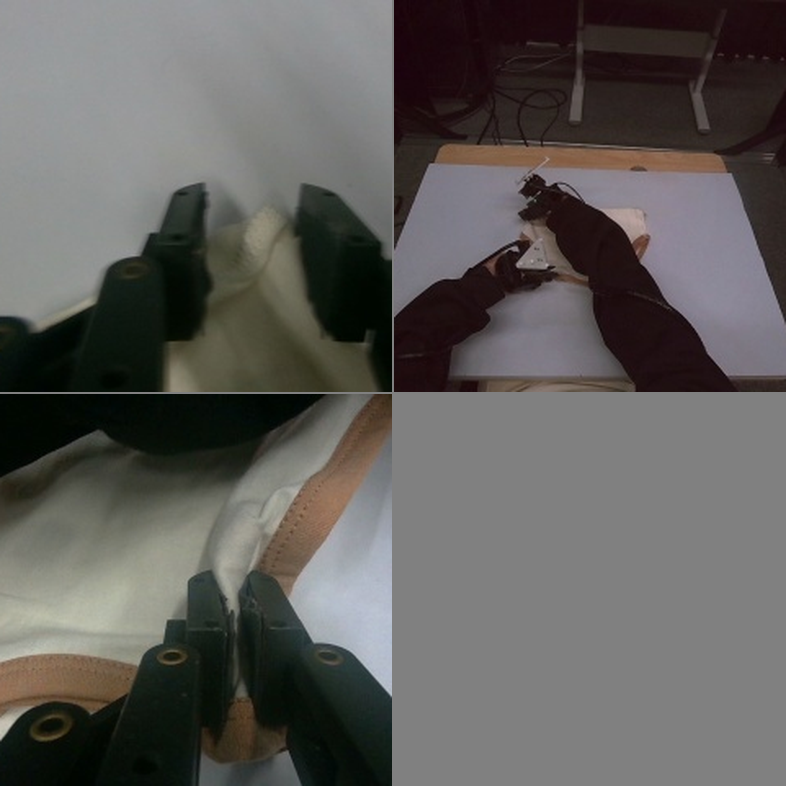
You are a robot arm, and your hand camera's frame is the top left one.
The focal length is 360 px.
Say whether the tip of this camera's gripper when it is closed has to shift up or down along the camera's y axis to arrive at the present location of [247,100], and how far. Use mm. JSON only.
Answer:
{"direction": "up", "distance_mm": 40}

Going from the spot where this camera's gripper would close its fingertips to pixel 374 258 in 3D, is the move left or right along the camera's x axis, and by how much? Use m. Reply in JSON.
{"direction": "right", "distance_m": 0.020}

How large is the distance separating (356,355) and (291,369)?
0.015 meters

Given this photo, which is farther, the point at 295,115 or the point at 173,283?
the point at 295,115

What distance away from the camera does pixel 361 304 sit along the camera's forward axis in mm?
71

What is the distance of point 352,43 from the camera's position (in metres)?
0.128

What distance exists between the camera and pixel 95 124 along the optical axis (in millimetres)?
126

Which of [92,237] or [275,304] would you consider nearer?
[275,304]

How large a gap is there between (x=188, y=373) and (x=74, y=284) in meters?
0.046

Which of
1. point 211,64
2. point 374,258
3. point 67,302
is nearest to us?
point 374,258

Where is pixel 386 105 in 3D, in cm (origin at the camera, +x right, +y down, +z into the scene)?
(6.5, -3.1, 11.8)

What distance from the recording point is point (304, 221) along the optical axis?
8.5 cm

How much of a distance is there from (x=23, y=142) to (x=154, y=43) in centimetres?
6.0

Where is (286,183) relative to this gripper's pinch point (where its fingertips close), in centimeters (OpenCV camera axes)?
(1.4, -1.0, 0.1)

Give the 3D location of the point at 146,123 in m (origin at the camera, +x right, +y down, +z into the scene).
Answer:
(-0.017, -0.025, 0.124)

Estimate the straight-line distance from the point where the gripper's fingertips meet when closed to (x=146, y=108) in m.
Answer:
0.052

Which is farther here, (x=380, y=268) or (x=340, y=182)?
(x=340, y=182)

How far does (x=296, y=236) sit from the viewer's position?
89 mm

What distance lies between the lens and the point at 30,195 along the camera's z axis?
4.70 inches

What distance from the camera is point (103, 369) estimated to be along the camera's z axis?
0.050 m

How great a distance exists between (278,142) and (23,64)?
3.92 inches

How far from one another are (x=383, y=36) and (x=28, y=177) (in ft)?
0.446

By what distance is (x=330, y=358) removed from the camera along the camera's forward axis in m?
0.078

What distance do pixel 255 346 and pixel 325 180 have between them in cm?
5.7

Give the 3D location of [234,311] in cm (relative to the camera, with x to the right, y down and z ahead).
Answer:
(0.9, 2.8, 8.4)

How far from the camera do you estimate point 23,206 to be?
0.118 m

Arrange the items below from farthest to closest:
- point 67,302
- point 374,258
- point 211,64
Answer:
point 211,64 > point 67,302 > point 374,258
